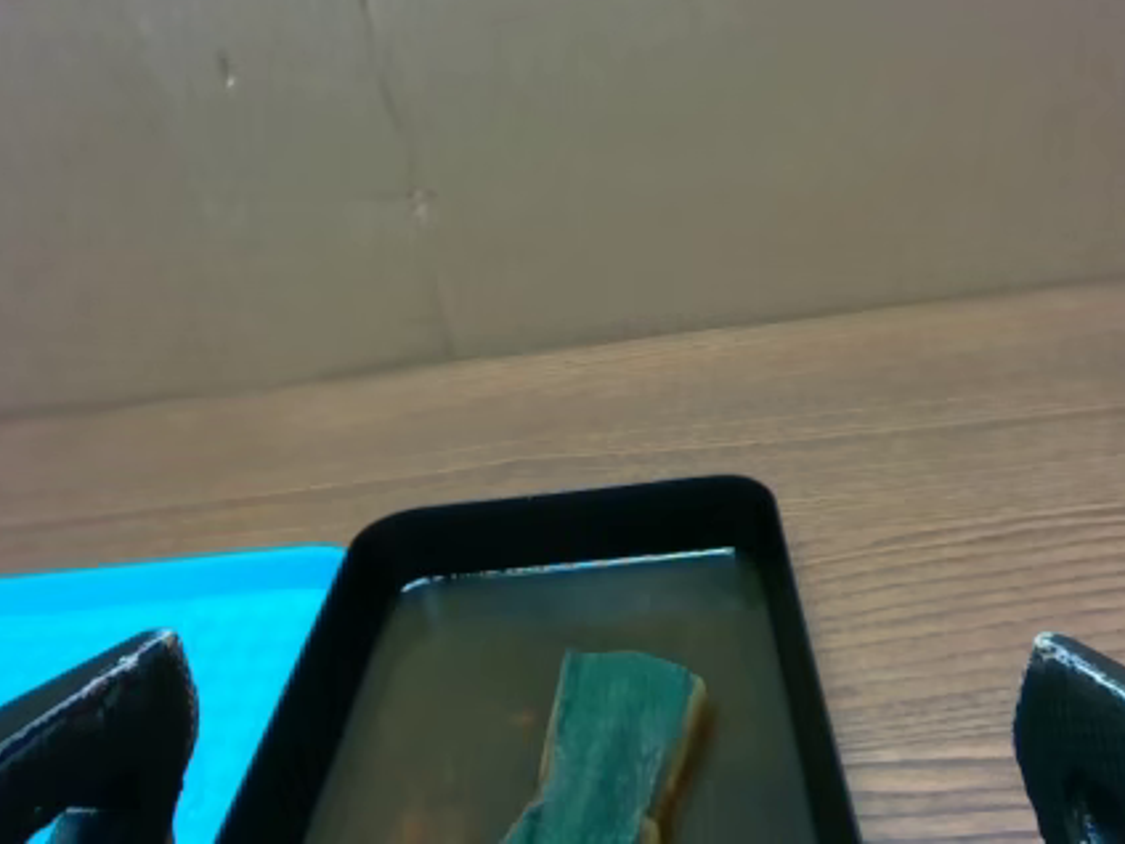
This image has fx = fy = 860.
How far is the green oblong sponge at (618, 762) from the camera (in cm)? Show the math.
Physical size: about 4.4 cm
Endpoints: (548, 738), (676, 782)
Apparent size = sqrt((676 - 548)^2 + (782 - 738)^2) = 135 px
Distance = focal length * physical size / apparent size = 860 * 4.4 / 135 = 28.0 cm
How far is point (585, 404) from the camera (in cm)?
55.5
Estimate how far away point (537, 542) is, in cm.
39.6
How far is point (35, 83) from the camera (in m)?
0.57
